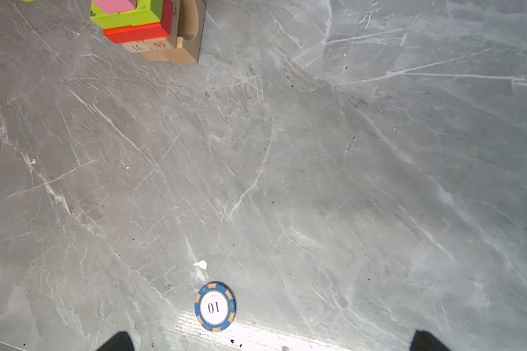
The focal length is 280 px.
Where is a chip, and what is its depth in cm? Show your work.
Location: (214, 306)
Edge pixels: (194, 303), (236, 310)
Span in the image = √((236 − 194)² + (310 − 303)²) = 43 px
Physical span ≈ 4.1 cm
Depth = focal length × physical span ÷ span in the image = 280 × 4.1 ÷ 43 = 26.7 cm
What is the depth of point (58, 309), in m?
0.30
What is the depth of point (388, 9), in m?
0.25
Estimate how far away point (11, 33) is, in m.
0.37
